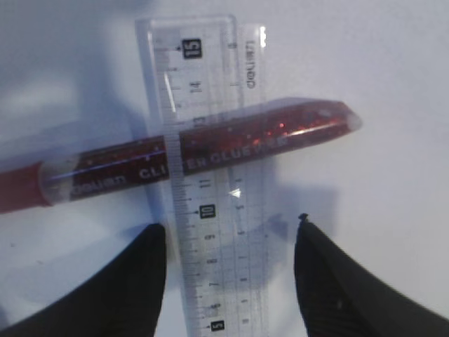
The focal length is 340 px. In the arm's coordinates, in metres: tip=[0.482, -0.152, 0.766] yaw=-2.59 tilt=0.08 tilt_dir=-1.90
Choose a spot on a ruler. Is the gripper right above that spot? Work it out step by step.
Ruler: pixel (222, 254)
Where the gripper would land: (231, 247)
Gap right in the picture ≈ -0.004 m
Gap up in the picture ≈ 0.000 m
Picture right, in the arm's axes = (cos(yaw), sin(yaw)) = (cos(-2.59), sin(-2.59)) = (-0.852, -0.524)
Picture up, in the arm's axes = (-sin(yaw), cos(yaw)) = (0.524, -0.852)
Move = gap right × picture right + gap up × picture up = -0.004 × (-0.852, -0.524) + 0.000 × (0.524, -0.852) = (0.003, 0.002) m
New position = tip + move = (0.482, -0.152) + (0.003, 0.002) = (0.485, -0.150) m
Distance to move = √(0.003² + 0.002²) = 0.004 m
Lined up (within 0.02 m)? 0.004 < 0.02, so yes
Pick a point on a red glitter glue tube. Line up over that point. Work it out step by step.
Red glitter glue tube: pixel (91, 173)
Where the gripper would land: (231, 247)
Gap right in the picture ≈ -0.042 m
Gap up in the picture ≈ 0.032 m
Picture right, in the arm's axes = (cos(yaw), sin(yaw)) = (cos(-2.59), sin(-2.59)) = (-0.852, -0.524)
Picture up, in the arm's axes = (-sin(yaw), cos(yaw)) = (0.524, -0.852)
Move = gap right × picture right + gap up × picture up = -0.042 × (-0.852, -0.524) + 0.032 × (0.524, -0.852) = (0.053, -0.005) m
New position = tip + move = (0.482, -0.152) + (0.053, -0.005) = (0.535, -0.157) m
Distance to move = √(0.053² + (-0.005)²) = 0.053 m
Lined up already (within 0.02 m)? 0.053 ≥ 0.02, so no
